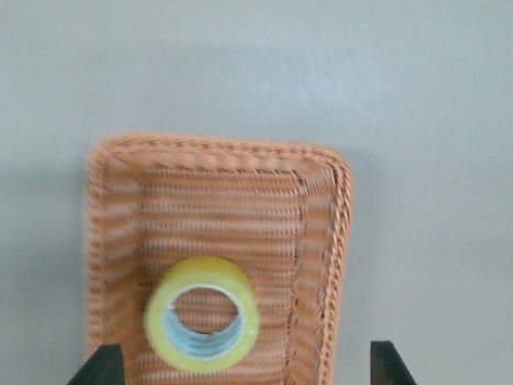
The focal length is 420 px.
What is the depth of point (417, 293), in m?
0.484
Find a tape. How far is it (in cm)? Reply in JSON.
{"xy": [202, 270], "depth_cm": 41.3}
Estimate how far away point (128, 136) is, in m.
0.379
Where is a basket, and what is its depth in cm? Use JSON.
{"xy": [218, 196], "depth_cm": 43.9}
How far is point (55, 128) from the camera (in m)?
0.413
